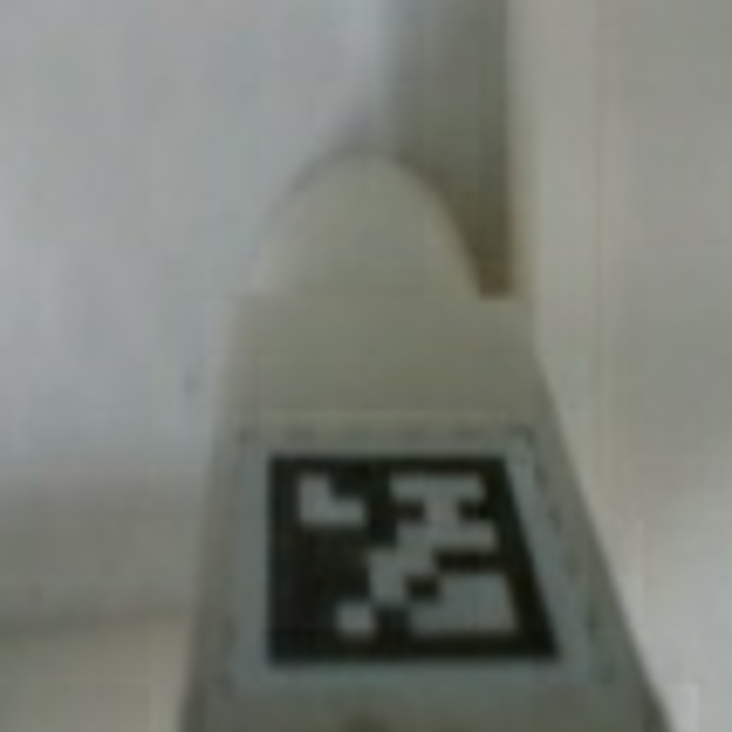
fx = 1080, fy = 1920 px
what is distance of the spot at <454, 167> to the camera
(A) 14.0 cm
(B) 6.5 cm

A

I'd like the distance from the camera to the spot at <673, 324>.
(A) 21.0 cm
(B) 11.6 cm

B

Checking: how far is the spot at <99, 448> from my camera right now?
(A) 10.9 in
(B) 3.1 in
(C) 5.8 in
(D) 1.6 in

C

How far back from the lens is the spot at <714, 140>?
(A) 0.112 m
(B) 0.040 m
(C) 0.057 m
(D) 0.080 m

A

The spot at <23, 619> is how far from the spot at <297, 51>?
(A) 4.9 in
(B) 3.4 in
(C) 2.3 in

C

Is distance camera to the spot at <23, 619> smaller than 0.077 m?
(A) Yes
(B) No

B

